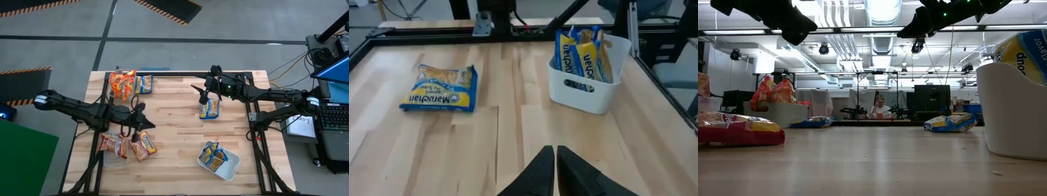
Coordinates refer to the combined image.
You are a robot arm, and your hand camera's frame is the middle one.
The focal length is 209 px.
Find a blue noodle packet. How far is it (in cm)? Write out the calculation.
Pixel: (439, 88)
Edge pixels: (412, 87), (476, 88)
Size in pixels = √((476 - 412)² + (88 - 87)²) = 64 px
Actual size ≈ 12.1 cm
Depth = focal length × actual size / size in pixels = 209 × 12.1 / 64 = 39.5 cm
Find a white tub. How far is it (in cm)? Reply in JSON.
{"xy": [590, 81], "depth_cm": 36.2}
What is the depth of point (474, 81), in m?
0.45
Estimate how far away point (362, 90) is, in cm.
44.8
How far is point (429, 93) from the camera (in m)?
0.40
